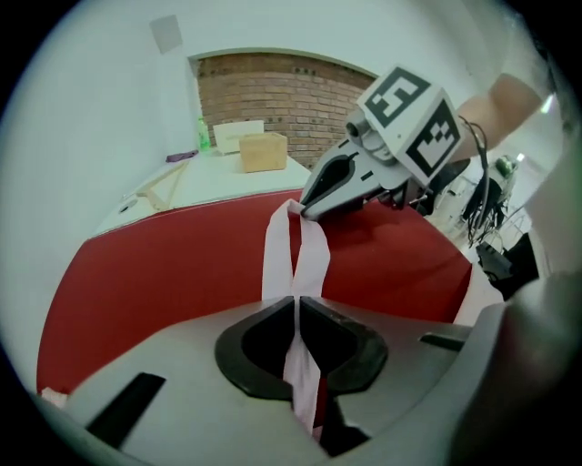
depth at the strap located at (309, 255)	145 mm
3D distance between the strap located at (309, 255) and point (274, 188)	175 mm
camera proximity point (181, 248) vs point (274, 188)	Point (181, 248)
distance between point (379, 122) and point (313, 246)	137 mm
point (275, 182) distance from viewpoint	293 mm
